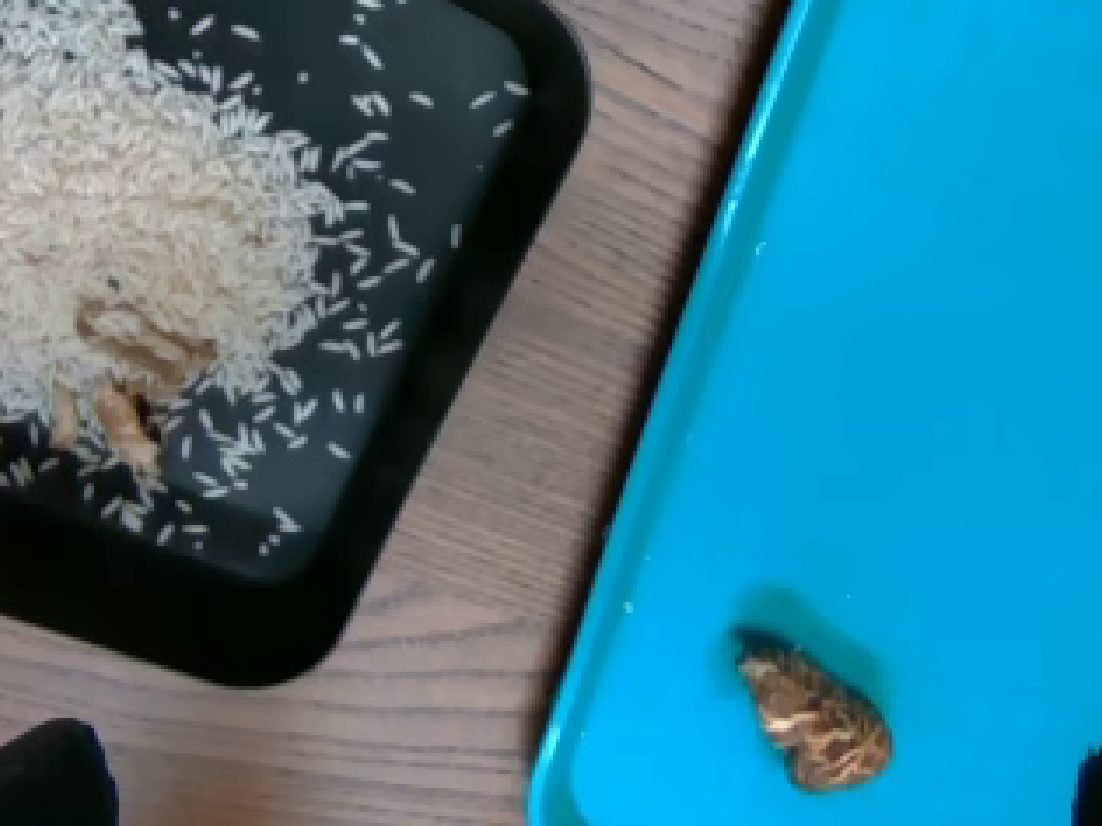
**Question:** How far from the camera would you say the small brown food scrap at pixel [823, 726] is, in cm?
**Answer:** 33.1 centimeters

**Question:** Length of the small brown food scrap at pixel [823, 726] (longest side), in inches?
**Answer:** 1.9 inches

